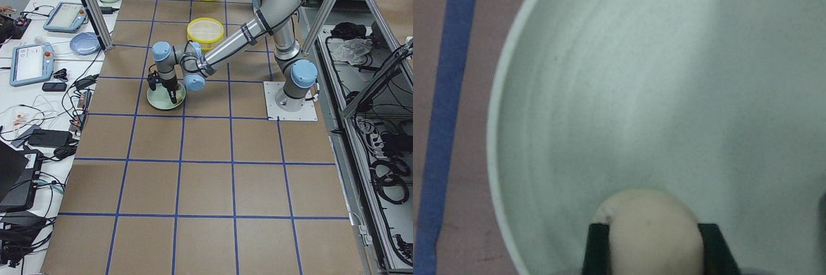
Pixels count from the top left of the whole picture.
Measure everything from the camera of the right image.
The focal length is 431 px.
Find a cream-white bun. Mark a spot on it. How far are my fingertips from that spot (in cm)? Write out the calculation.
Where the fingertips would meet: at (652, 250), depth ≈ 16.0 cm
Cream-white bun: at (654, 245), depth ≈ 13.5 cm
Forward = object depth - fingertip depth = 13.5 - 16.0 = -2.5 cm
Right of the fingertips ≈ -0.1 cm
Down from the fingertips ≈ -1.1 cm
Total distance = √(forward² + right² + down²) = √((-2.5)² + (-0.1)² + (-1.1)²) = 2.7 cm
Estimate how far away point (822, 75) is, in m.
0.154
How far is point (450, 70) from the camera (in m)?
0.163
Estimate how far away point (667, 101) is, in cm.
15.8
